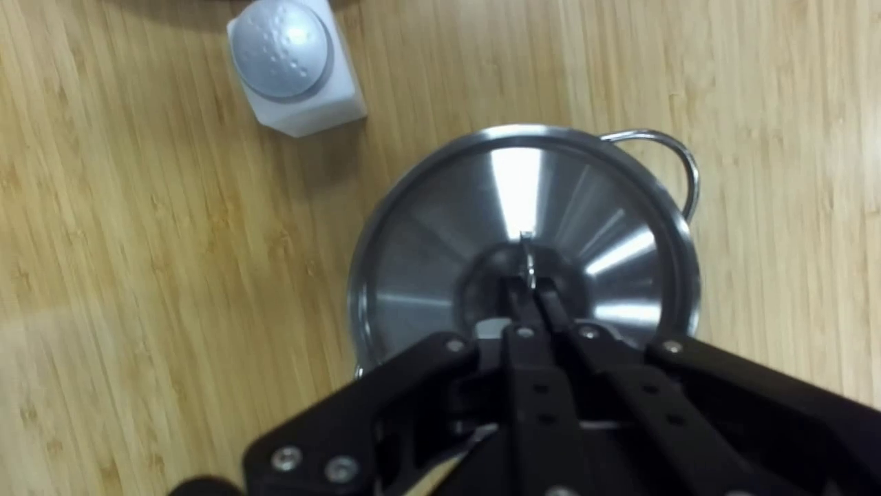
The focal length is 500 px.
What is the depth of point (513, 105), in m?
0.223
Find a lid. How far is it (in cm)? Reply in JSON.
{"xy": [533, 190], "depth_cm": 17.5}
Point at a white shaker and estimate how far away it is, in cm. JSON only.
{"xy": [292, 63], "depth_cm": 15.9}
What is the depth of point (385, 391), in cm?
10.2
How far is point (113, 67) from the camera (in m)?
0.223
